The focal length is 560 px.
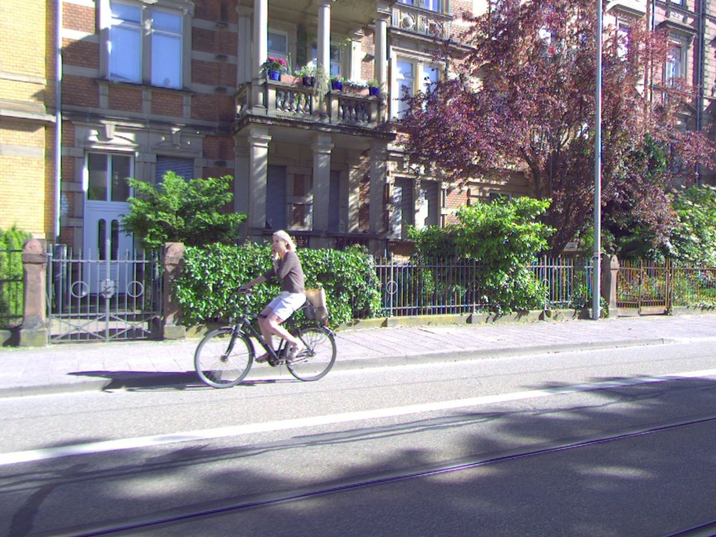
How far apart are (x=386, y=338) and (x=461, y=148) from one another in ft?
15.8

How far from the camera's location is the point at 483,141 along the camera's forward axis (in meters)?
12.9

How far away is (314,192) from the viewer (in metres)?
14.8

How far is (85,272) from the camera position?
14.7 meters

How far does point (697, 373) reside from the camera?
7.61 meters

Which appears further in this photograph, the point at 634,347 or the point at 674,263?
the point at 674,263

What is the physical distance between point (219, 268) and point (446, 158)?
5.56 metres

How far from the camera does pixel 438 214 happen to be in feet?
62.5

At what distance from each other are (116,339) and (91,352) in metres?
1.11

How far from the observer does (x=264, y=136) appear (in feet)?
46.3

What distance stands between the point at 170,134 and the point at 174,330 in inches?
295

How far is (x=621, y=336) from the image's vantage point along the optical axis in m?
10.8

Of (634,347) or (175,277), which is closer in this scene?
(175,277)

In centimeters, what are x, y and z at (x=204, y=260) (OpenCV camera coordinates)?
(-260, -14, 961)

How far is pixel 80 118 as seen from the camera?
1412 centimetres

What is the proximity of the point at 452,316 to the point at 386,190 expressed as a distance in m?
7.04

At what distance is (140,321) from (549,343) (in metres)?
7.82

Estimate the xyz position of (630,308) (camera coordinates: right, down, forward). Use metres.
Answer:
(7.20, 1.01, 14.63)

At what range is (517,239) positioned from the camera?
12.1 m

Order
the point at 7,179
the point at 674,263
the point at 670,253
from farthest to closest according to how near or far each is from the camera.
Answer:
the point at 670,253 > the point at 674,263 > the point at 7,179

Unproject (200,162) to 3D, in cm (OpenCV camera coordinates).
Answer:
(-431, -280, 1549)

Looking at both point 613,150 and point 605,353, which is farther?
point 613,150

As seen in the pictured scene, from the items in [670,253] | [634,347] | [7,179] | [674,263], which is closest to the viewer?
[634,347]
